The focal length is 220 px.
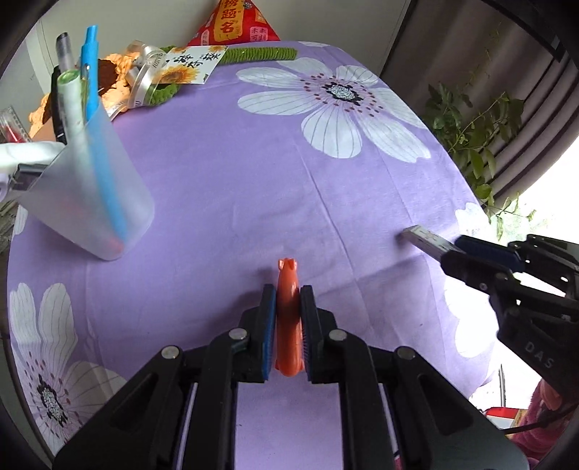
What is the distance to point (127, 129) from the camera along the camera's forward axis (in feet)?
0.57

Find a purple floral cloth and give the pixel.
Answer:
[253, 174]

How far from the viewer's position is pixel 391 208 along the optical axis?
0.565 feet

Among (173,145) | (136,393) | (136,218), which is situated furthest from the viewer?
(173,145)

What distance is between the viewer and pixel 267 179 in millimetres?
167

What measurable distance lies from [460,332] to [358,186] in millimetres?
159

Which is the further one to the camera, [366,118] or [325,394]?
[366,118]

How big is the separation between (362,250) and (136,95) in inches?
10.59

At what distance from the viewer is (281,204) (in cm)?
15.9

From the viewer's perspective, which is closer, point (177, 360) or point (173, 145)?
point (177, 360)

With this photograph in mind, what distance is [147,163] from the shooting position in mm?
159

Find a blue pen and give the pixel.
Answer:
[95,119]

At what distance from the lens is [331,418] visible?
10.5 cm

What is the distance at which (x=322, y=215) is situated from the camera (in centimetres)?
16.0

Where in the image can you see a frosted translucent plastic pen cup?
(87, 195)

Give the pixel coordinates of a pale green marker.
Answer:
(72,109)

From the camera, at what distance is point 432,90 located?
1.324ft

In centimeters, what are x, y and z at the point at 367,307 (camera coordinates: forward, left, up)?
(13.7, -5.1, -4.8)

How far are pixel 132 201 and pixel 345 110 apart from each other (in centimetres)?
23.3

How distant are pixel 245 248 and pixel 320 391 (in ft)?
0.34

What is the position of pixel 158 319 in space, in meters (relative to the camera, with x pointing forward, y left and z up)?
(0.115, 0.084, -0.053)
